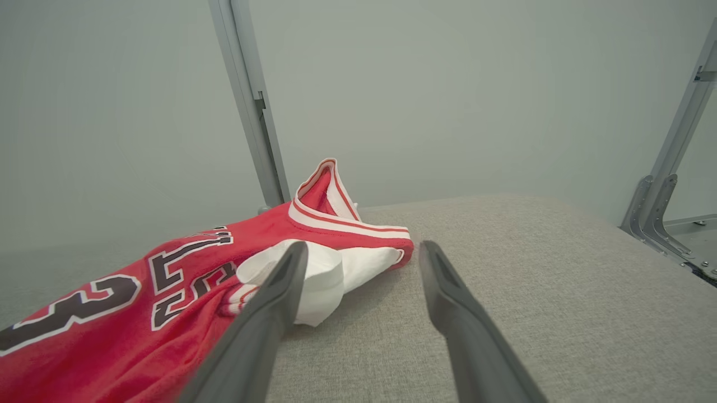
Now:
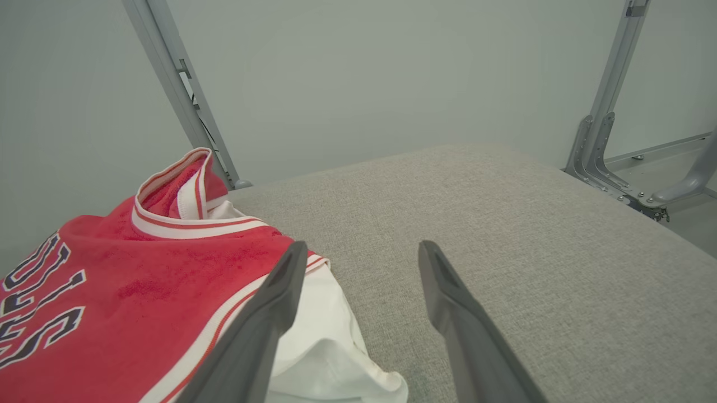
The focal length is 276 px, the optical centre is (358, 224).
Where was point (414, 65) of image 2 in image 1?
[472, 113]
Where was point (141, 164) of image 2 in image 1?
[207, 179]
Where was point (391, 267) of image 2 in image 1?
hidden
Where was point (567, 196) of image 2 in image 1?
[641, 264]
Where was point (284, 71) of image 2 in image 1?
[348, 109]
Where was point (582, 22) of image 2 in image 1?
[647, 84]
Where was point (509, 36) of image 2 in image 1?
[571, 92]
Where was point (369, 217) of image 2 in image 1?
hidden
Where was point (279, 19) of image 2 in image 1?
[351, 63]
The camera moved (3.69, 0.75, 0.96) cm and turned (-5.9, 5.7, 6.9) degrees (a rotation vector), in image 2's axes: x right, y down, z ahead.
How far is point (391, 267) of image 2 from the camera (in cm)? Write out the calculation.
Match in image 1: hidden, so can't triangulate
Depth by eye ~ 20.6 cm
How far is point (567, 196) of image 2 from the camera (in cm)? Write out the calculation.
Match in image 1: (641, 264)
Lens distortion: too large to triangulate
Depth by eye ~ 26.2 cm
